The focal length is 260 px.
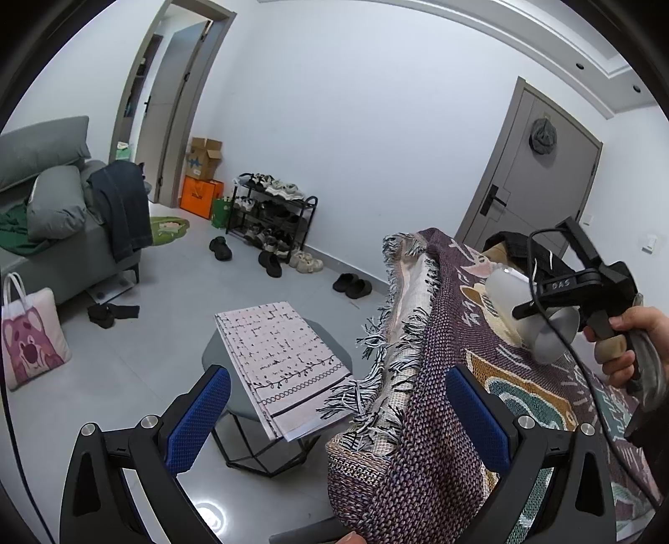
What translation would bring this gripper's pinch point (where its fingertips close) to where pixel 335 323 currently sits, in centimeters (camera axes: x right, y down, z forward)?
(-0.7, 15.5, 137.1)

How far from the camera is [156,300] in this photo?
108.5cm

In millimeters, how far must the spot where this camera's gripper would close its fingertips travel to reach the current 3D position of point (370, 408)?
45

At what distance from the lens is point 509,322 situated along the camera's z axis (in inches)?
12.72

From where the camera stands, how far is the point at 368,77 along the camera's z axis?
4.472 ft

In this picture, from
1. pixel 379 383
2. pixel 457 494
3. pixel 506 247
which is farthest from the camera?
pixel 506 247

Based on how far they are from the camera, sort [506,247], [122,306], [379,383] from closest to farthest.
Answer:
[379,383]
[506,247]
[122,306]

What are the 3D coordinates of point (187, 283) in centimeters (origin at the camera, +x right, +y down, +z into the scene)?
(-84.9, -3.9, 129.5)

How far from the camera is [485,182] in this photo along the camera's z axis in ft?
4.757

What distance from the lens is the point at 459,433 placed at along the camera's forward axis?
0.116m

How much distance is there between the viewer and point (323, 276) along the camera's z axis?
6.244 feet

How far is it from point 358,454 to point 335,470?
14mm

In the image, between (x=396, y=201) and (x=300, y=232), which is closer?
(x=396, y=201)

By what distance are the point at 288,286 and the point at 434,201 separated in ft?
3.782

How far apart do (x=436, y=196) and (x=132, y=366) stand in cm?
197.2

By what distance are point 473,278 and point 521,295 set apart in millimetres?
146

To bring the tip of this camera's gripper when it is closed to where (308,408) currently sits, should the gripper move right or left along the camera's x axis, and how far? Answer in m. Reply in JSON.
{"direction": "left", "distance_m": 0.056}

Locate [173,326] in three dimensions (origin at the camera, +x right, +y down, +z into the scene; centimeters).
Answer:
(-75.9, 16.4, 101.6)

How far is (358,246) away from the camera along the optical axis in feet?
6.286

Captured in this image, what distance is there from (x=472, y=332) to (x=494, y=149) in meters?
1.753

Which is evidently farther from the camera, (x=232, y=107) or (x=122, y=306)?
(x=232, y=107)

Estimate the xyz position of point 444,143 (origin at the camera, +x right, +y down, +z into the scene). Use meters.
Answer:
(0.731, -1.000, 1.437)

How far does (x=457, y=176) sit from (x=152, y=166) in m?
2.789

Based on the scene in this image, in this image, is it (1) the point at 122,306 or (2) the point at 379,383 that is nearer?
(2) the point at 379,383

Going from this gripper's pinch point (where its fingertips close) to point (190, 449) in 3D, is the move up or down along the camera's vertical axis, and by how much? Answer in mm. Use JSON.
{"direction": "down", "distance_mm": 18}

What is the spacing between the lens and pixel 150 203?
6.559ft

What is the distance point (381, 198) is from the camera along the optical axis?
1.721 metres
